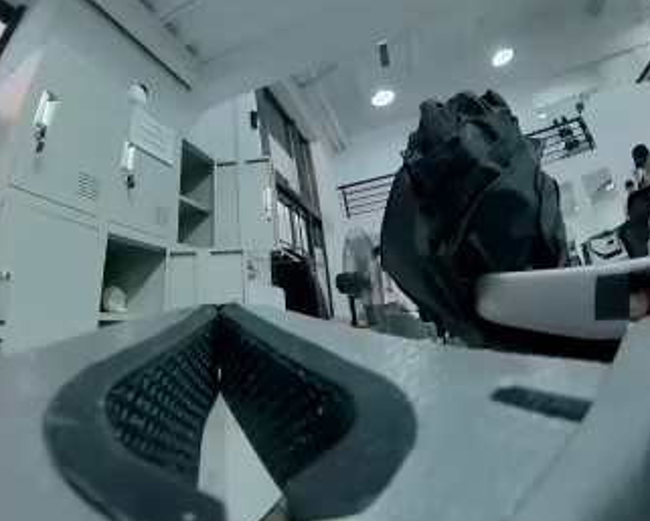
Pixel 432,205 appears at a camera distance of 7.4 in.
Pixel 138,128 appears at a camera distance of 30.6 in.
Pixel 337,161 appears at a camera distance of 270.0 in.
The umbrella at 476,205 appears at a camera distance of 6.8 in.
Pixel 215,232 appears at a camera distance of 47.9 in.
